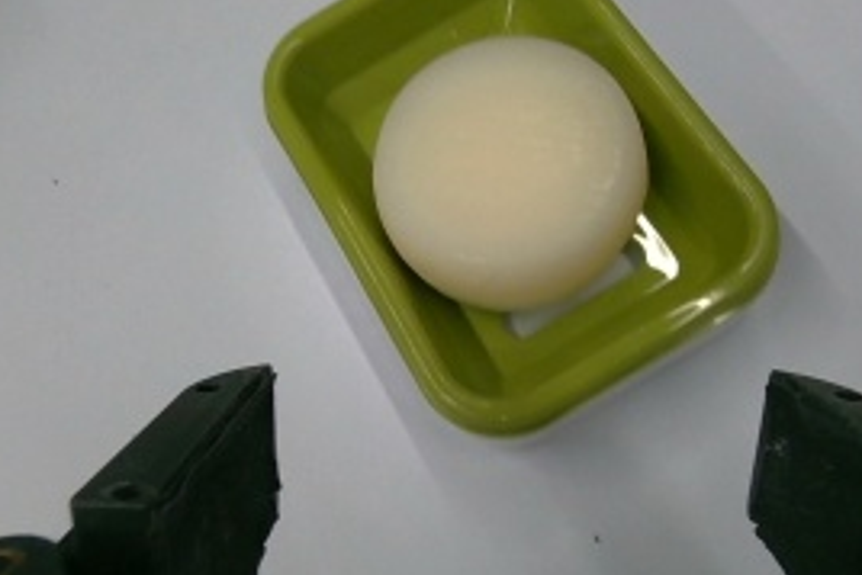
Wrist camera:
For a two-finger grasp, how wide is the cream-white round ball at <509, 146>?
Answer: 0.064 m or so.
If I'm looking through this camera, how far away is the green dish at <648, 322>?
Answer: About 0.159 m from the camera.
